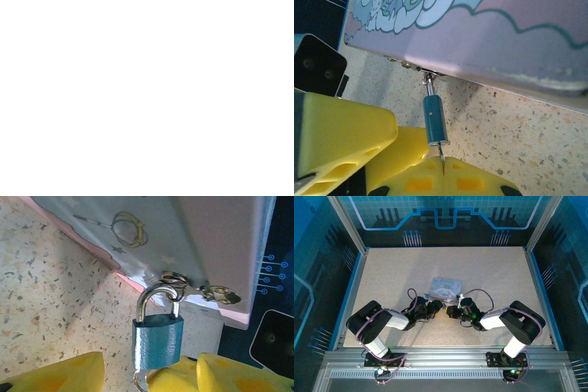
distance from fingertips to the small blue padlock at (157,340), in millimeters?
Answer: 10mm.
